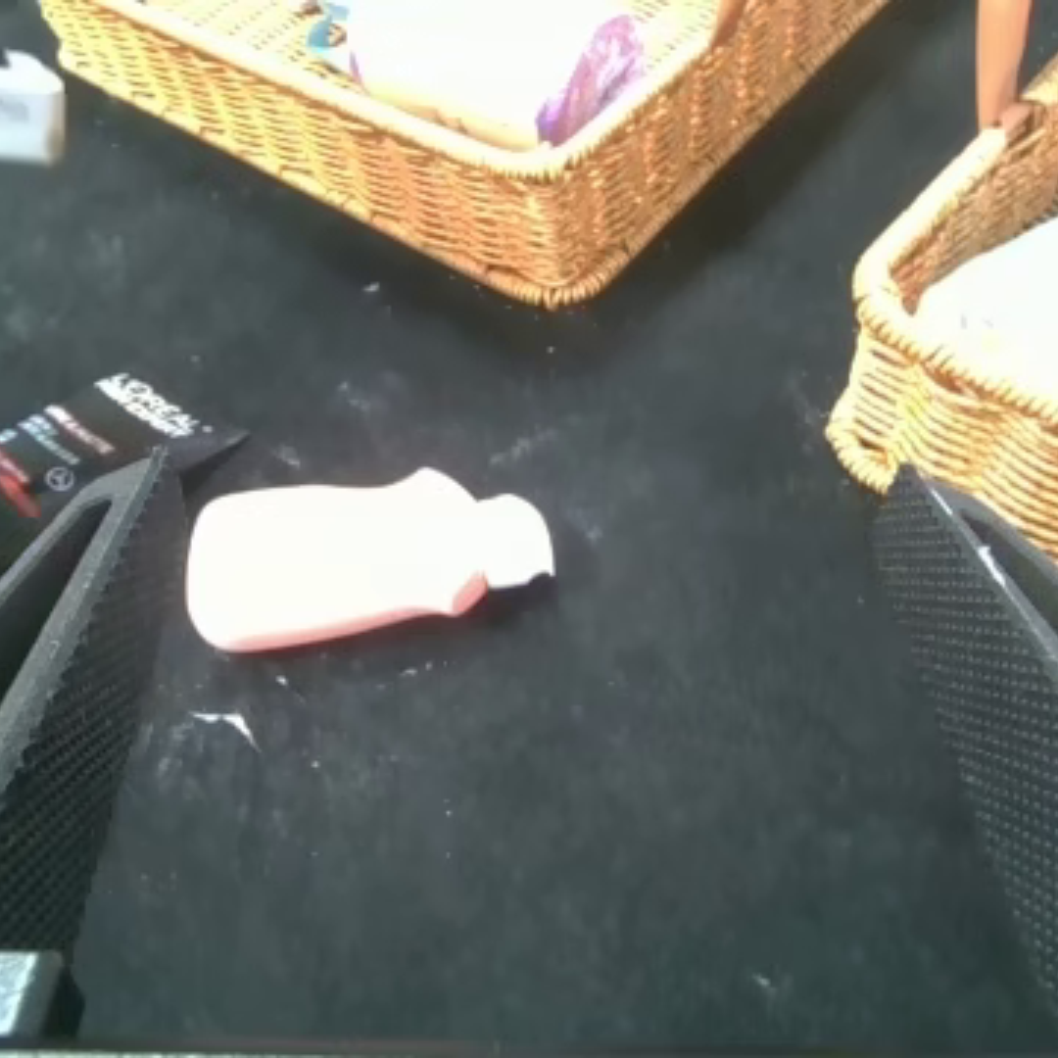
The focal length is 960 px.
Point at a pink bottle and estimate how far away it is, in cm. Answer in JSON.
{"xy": [345, 565], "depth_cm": 30.0}
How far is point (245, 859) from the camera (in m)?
0.284
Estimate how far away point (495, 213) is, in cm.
35.5
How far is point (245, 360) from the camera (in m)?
0.396
